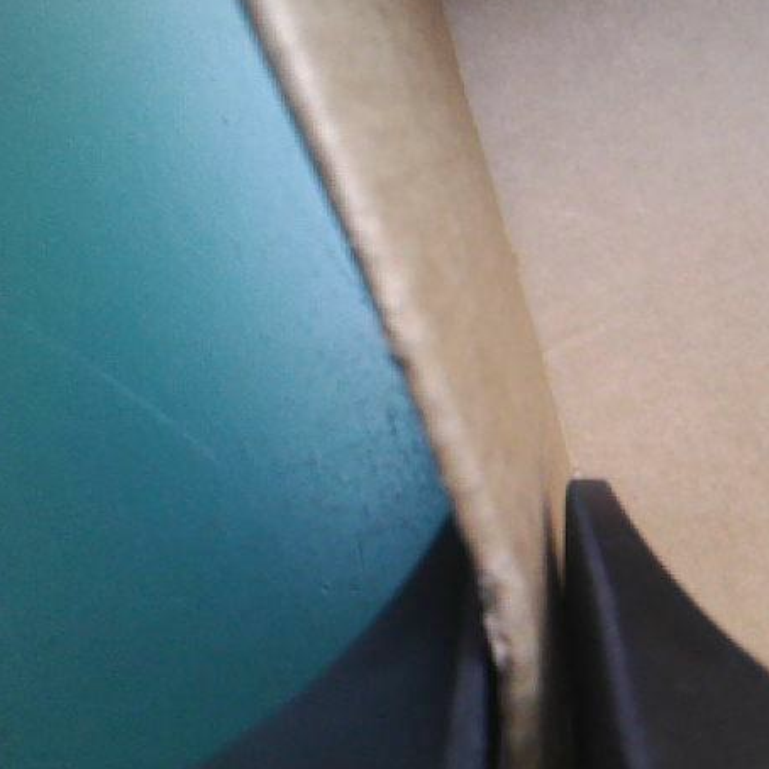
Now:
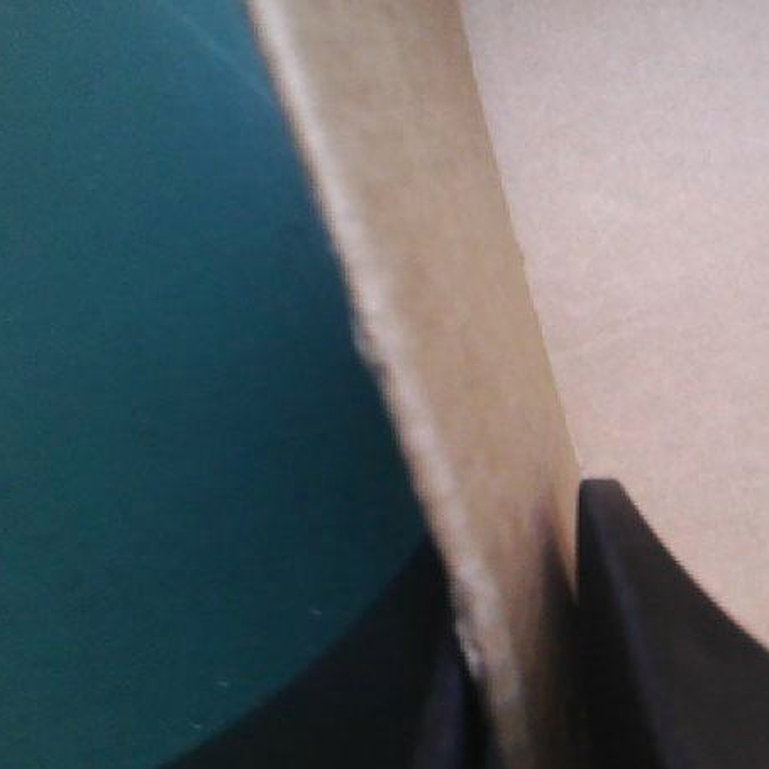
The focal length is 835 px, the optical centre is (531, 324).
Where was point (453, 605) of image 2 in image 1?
on the gripper
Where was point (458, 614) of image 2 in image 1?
on the gripper
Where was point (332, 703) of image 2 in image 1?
on the gripper
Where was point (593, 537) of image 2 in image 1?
on the gripper
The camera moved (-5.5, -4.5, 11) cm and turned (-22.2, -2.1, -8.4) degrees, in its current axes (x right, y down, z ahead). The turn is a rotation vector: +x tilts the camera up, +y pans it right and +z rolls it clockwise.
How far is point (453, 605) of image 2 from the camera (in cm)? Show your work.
In image 1: it moves with the camera, so can't triangulate
Depth by eye: about 8.2 cm
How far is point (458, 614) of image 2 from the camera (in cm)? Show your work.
In image 1: it moves with the camera, so can't triangulate
Depth by eye: about 8.0 cm
